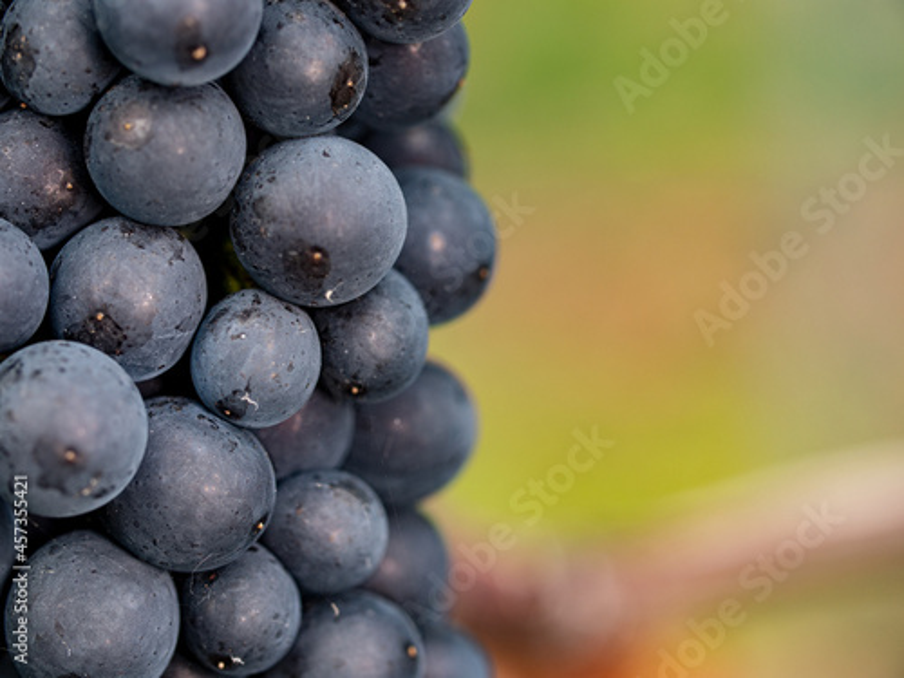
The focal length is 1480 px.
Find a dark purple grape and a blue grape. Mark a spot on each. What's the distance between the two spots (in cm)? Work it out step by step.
Dark purple grape: at (319, 221), depth: about 12.5 cm
Blue grape: at (194, 490), depth: about 12.3 cm
Offset in the image plane: about 2.5 cm
Depth offset = 12.5 - 12.3 = 0.2 cm
Distance = sqrt(offset in the image plane^2 + depth offset^2) = sqrt(2.5^2 + 0.2^2) = 2.5 cm
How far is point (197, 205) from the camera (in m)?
0.124
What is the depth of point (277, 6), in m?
0.126
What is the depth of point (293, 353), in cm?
12.8
